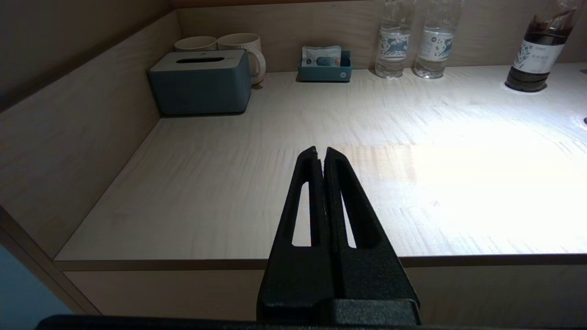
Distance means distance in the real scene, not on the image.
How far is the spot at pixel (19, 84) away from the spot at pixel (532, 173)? 62.0 cm
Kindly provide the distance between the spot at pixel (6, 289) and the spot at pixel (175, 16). 56.4 cm
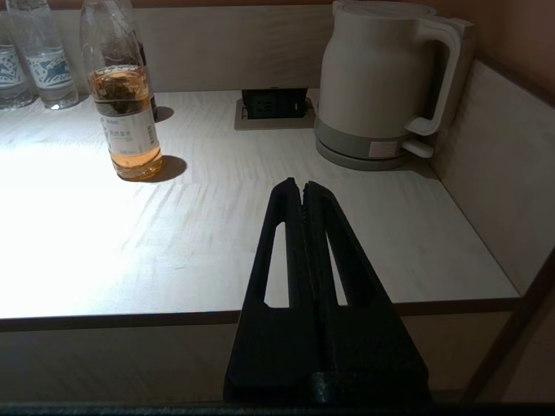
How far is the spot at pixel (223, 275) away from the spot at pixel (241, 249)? 3.9 cm
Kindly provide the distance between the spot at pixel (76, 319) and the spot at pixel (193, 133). 34.8 cm
